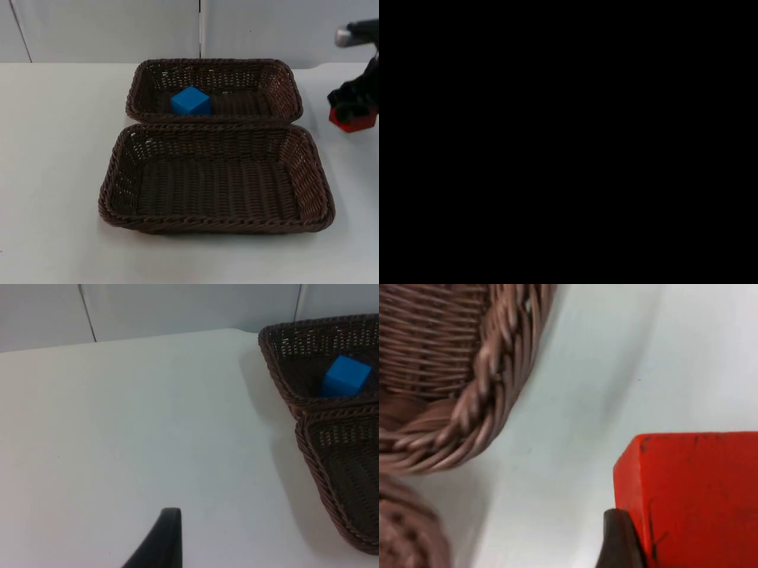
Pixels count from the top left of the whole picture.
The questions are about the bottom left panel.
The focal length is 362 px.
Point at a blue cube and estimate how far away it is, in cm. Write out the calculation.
Location: (345, 376)
Endpoints: (325, 373), (361, 387)
Apparent span = √((361 - 325)² + (387 - 373)²) = 39 px
Real span ≈ 5.3 cm
Distance from the camera = focal length · real span / apparent span = 362 · 5.3 / 39 = 49.2 cm
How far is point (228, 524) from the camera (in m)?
0.446
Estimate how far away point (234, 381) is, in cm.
62.1
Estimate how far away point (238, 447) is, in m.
0.525
